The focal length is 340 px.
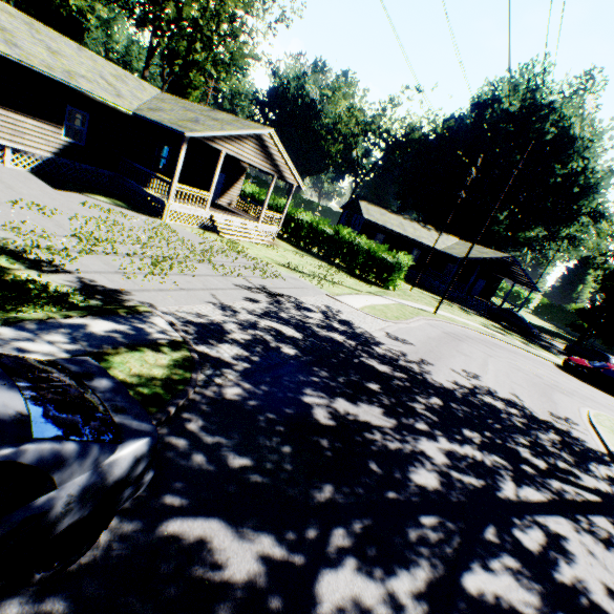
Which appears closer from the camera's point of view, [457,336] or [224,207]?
[457,336]

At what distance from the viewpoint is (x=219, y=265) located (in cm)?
1446

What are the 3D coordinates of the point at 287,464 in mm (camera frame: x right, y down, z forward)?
(-325, 2543, 5354)

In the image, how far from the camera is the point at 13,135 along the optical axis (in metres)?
15.2

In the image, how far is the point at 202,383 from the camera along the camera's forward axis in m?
6.41

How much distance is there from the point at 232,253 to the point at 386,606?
51.1ft

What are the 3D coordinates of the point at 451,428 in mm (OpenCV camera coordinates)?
(3811, 3215, 8834)

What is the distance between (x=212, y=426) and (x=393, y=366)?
24.1ft

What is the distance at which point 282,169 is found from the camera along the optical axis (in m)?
23.3

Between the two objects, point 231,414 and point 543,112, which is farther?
point 543,112

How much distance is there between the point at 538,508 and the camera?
7047mm

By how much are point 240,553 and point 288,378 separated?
4229 millimetres

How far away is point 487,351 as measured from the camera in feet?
65.0

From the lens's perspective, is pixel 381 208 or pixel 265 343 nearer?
pixel 265 343

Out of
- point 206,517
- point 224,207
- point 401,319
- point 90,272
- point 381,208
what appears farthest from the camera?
point 381,208

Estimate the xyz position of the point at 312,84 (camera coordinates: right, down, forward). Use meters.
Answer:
(0.93, -41.74, 64.14)

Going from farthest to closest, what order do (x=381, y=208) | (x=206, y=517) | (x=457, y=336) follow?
(x=381, y=208), (x=457, y=336), (x=206, y=517)

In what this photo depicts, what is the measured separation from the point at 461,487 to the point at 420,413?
2.43 meters

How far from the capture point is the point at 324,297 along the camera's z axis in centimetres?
1637

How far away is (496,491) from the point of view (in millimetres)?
6999

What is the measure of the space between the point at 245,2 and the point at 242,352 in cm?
5671

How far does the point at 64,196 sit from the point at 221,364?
13064 mm

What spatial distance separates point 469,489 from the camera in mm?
6685
